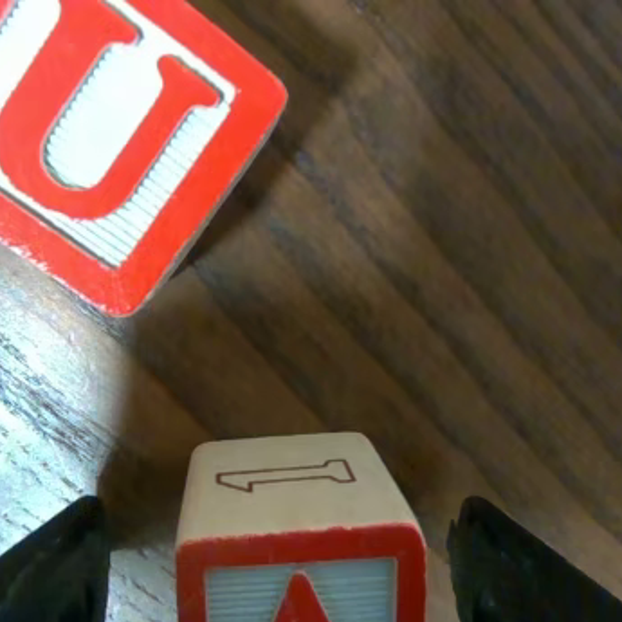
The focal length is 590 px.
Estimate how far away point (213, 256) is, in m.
0.091
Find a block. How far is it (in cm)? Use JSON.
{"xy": [300, 556], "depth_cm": 6.8}
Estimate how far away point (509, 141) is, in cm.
9.1
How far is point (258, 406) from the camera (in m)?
0.096
